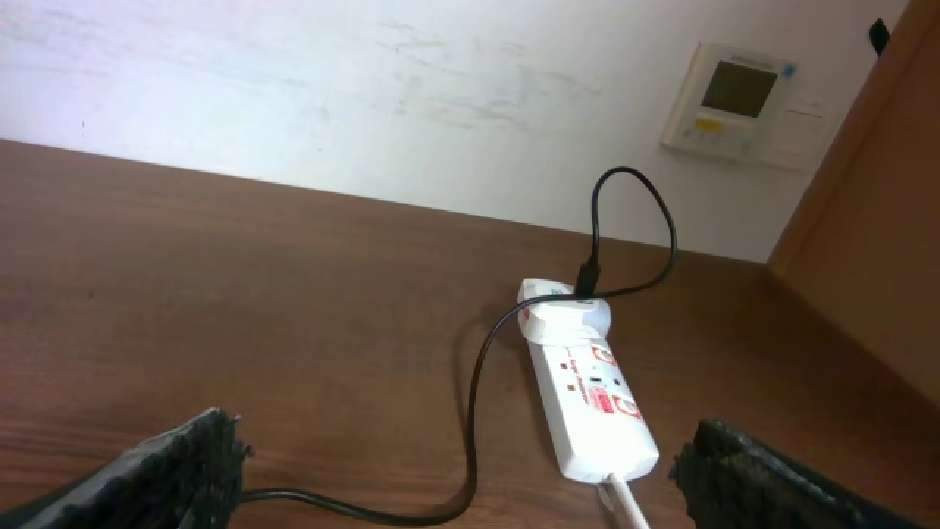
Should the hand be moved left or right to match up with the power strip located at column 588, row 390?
Easy: right.
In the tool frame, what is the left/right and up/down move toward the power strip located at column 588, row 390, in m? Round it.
Shift 0.09 meters to the right and 0.15 meters down.
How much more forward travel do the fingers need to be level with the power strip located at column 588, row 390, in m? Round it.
0.20 meters more.
